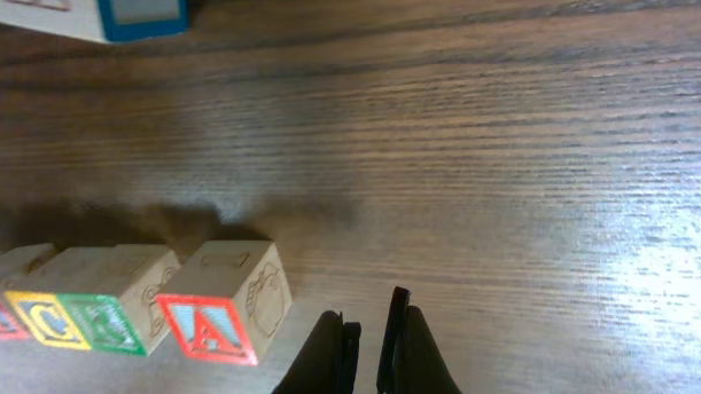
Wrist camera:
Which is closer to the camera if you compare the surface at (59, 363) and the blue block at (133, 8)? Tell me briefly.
The blue block at (133, 8) is in front.
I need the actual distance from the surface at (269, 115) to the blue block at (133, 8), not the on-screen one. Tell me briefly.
The distance is about 4.2 centimeters.
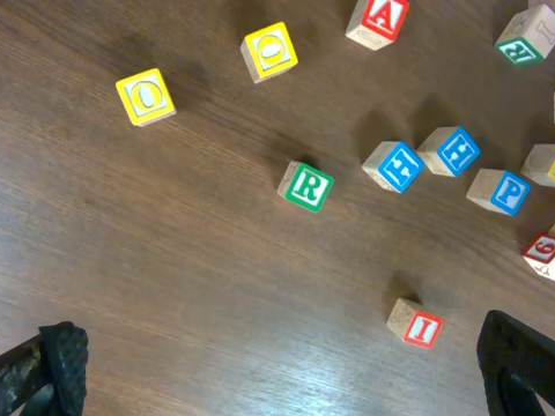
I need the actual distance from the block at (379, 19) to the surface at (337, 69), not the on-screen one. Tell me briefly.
The distance is about 4.8 centimeters.
